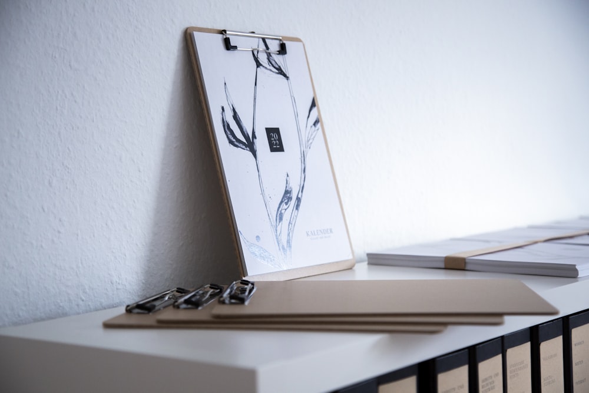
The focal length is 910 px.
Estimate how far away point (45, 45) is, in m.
1.41
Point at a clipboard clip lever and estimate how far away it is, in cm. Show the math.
Position in the image: (253, 36)
Endpoints: (223, 38), (285, 46)
Apparent span = √((285 - 223)² + (46 - 38)²) = 63 px
Real span ≈ 11.5 cm
Depth = focal length · real span / apparent span = 910 · 11.5 / 63 = 166.1 cm
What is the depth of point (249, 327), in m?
1.21
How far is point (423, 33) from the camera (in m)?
2.15
